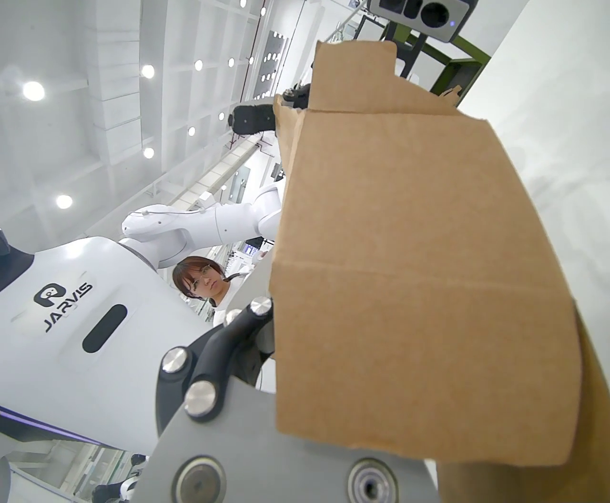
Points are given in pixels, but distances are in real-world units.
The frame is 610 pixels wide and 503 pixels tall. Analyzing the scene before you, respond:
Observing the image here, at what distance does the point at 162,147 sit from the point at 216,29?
9.234 feet

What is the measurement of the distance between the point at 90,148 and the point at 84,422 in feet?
16.49

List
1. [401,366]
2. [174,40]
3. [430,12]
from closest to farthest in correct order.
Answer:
[401,366]
[430,12]
[174,40]

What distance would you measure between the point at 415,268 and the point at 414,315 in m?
0.01

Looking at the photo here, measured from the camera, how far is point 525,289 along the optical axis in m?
0.05

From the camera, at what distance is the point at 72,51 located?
9.399 ft

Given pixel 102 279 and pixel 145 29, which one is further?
pixel 145 29

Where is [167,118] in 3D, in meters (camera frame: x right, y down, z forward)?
(-2.669, -2.636, 4.668)

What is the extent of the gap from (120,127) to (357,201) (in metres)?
5.30

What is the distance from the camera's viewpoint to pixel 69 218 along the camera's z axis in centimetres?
362.9

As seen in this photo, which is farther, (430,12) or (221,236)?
(221,236)

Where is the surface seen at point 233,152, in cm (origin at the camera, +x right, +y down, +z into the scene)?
(-179.7, -269.0, 668.4)

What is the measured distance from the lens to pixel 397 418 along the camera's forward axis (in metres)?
0.05

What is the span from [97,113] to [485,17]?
506.9 cm

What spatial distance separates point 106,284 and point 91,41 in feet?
15.74

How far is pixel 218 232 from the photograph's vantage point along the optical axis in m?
0.53

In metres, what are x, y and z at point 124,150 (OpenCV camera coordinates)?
(-3.153, -1.726, 4.088)

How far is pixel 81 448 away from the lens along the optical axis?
3717 millimetres

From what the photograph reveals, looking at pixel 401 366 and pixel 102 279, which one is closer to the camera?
pixel 401 366

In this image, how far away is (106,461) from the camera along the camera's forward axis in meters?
3.75

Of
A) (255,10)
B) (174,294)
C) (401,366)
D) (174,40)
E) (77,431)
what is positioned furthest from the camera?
(255,10)

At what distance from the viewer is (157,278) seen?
0.40 m

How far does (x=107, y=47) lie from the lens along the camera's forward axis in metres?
3.12
